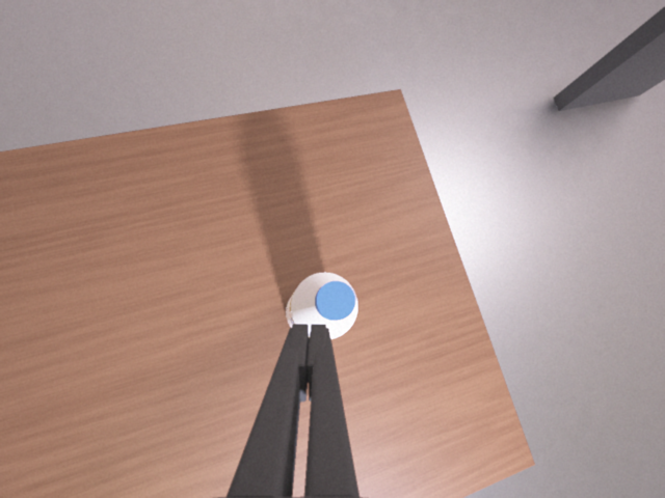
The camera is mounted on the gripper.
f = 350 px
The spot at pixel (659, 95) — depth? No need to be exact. 67 inches
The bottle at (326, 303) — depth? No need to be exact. 10 inches
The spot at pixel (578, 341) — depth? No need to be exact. 53 inches
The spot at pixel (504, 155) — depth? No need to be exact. 58 inches
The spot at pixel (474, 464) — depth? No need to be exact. 17 inches
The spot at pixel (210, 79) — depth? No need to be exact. 52 inches
